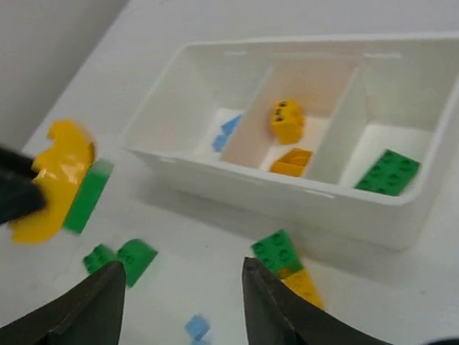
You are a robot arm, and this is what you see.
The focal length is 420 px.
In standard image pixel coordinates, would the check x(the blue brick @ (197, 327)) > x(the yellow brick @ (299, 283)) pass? no
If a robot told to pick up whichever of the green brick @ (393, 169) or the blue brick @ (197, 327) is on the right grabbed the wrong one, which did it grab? the blue brick
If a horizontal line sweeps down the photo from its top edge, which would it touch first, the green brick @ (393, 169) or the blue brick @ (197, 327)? the green brick
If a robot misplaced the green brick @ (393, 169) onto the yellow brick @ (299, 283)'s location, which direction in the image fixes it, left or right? right
